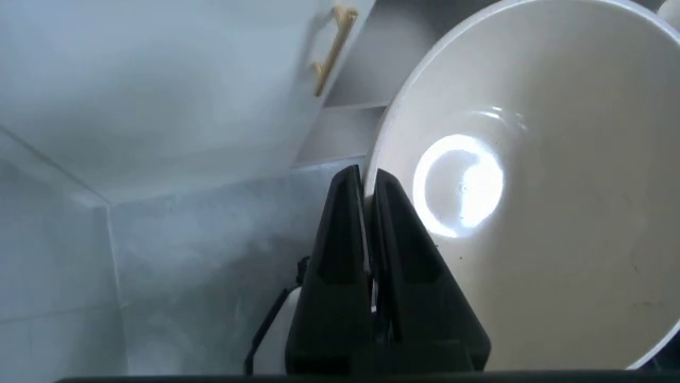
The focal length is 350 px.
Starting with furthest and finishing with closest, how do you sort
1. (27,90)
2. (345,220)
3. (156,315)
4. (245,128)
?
(156,315), (245,128), (27,90), (345,220)

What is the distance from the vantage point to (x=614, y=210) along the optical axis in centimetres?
16.0

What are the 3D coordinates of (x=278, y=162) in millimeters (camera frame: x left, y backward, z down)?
(132, -768, -76)

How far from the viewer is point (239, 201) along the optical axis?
91.1 centimetres

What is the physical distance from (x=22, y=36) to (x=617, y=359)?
0.43m

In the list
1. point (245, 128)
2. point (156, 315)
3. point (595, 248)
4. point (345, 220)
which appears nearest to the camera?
point (345, 220)

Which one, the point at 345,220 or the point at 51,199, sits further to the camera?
the point at 51,199

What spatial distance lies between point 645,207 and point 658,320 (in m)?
0.05

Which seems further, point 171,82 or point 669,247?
point 171,82

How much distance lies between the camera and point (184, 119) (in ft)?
1.52

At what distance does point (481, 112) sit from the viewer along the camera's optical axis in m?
0.17

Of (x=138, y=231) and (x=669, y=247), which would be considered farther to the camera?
(x=138, y=231)

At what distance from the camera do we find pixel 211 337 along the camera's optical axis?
82.5 cm

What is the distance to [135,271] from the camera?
2.621ft

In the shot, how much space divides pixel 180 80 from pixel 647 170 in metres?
0.40

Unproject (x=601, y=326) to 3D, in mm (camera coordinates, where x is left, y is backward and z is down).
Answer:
(-112, -145, 55)

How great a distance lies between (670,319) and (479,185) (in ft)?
0.30

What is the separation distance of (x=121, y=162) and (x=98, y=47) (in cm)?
28.3

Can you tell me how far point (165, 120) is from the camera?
45.0 centimetres

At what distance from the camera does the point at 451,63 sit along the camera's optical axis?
0.13 meters

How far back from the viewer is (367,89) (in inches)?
24.13

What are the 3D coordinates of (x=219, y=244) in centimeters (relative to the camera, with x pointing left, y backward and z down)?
(30.0, -87.1, 12.0)

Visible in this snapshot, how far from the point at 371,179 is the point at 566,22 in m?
0.10
